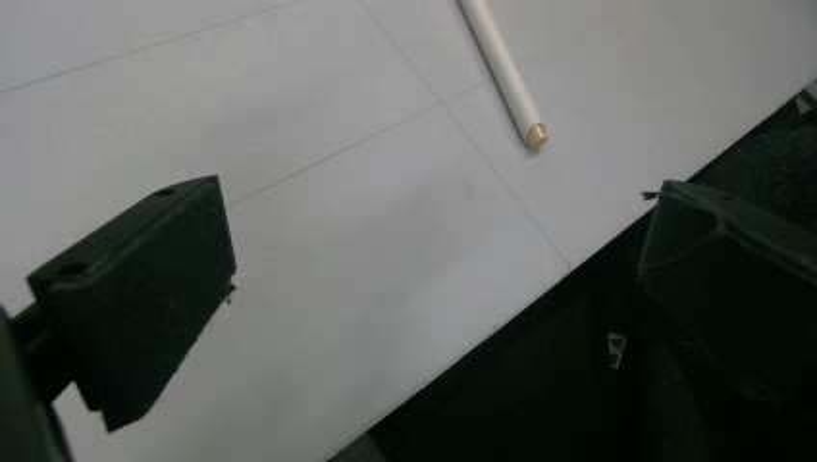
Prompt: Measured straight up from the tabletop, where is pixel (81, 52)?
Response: About 0.0 centimetres

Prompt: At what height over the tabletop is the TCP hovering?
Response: About 6.8 centimetres

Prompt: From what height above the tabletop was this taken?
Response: About 17.1 centimetres

